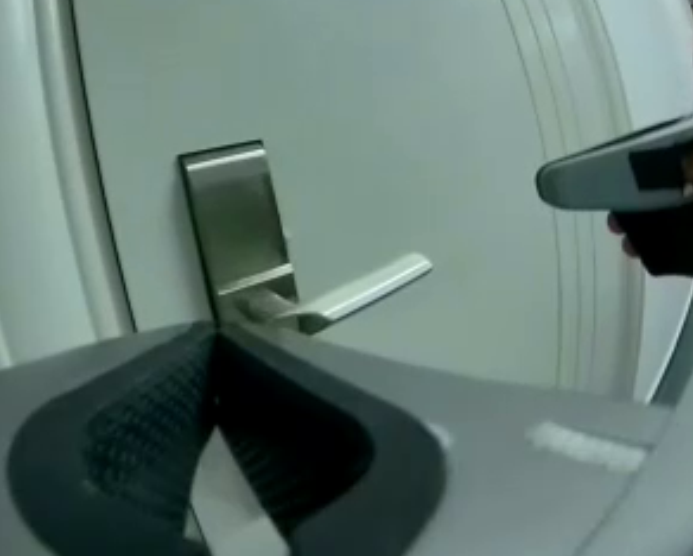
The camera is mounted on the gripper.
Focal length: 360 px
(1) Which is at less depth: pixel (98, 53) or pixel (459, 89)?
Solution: pixel (98, 53)
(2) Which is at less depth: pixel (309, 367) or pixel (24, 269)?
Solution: pixel (309, 367)
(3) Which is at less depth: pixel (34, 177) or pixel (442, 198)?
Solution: pixel (34, 177)
